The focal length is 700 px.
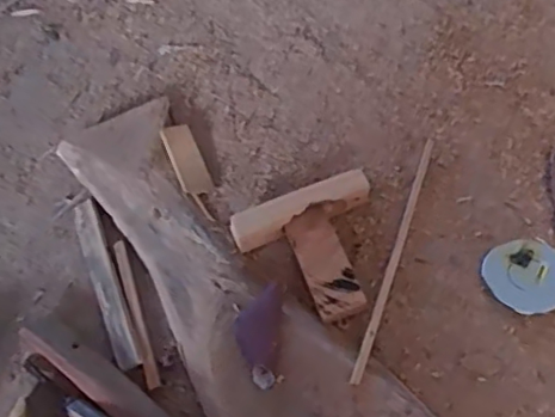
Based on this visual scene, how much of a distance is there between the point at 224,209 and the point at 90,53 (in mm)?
447

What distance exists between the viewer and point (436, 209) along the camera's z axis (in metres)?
0.961

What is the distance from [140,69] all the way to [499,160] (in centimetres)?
60.8

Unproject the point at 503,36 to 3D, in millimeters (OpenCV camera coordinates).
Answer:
(361, -275, 1116)

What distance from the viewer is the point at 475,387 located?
0.821m

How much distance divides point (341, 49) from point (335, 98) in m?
0.100

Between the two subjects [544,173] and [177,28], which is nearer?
[544,173]

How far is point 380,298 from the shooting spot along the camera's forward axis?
889 mm

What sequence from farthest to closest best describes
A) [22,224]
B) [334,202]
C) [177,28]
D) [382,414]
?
[177,28] > [22,224] > [334,202] > [382,414]

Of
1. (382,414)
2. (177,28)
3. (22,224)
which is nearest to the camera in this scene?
(382,414)

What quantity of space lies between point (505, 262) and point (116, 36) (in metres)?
0.767

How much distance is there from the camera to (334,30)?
3.816ft

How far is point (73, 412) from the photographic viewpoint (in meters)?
0.821

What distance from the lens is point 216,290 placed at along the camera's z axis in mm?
896

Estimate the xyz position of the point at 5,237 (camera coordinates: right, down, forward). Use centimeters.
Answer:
(-40.0, 4.2, 103.1)

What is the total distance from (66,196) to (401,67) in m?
0.554

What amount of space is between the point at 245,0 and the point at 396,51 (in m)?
0.286

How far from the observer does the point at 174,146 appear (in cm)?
103.7

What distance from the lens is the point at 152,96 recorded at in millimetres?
1130

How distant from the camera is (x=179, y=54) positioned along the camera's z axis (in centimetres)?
118.8

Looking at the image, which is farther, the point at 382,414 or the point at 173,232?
the point at 173,232

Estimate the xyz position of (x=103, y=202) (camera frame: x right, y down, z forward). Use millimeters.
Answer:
(-253, -8, 1017)
